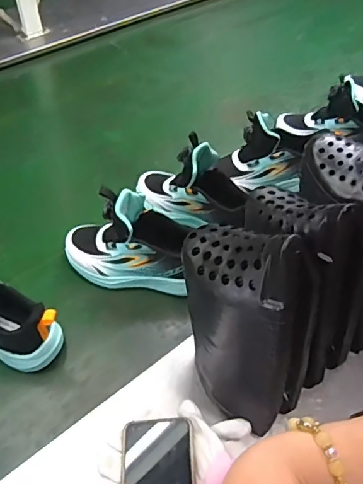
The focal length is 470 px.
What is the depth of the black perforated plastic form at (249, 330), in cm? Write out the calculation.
Opposite edges: (238, 228), (261, 436)
Physical size ≈ 21.0 cm
Apparent size = √((261 − 238)² + (436 − 228)²) = 209 px
Depth = focal length × physical size ÷ apparent size = 470 × 21.0 ÷ 209 = 47.2 cm
